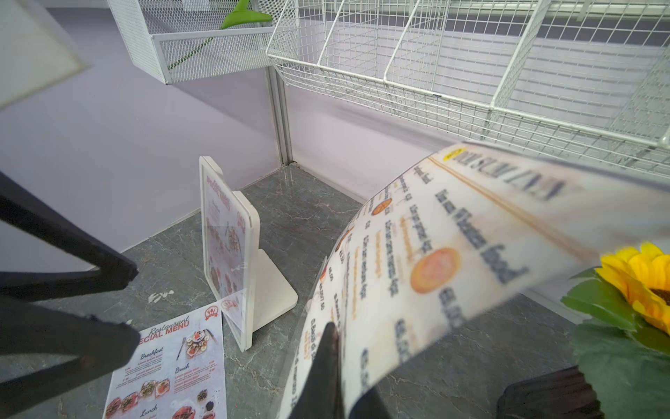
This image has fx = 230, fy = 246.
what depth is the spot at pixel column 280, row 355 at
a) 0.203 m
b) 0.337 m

b) 0.337 m

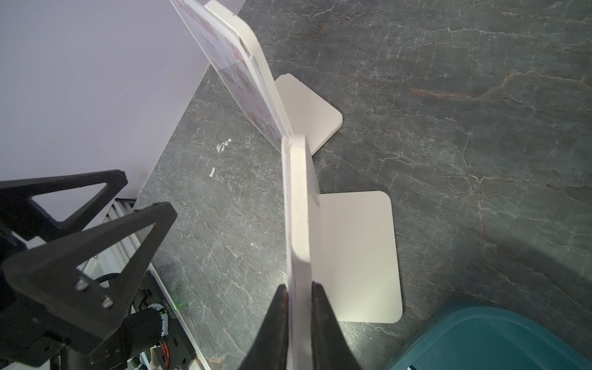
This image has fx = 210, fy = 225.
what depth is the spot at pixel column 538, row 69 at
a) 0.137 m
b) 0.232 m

b) 0.232 m

